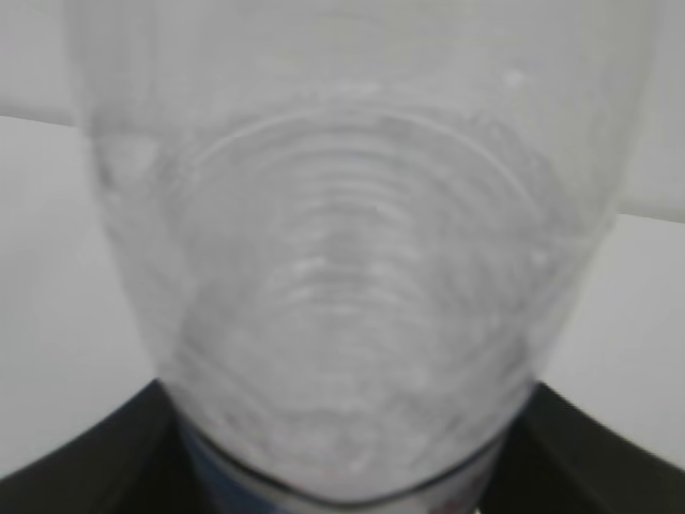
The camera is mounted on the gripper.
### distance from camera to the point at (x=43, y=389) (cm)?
About 30.7 cm from the camera.

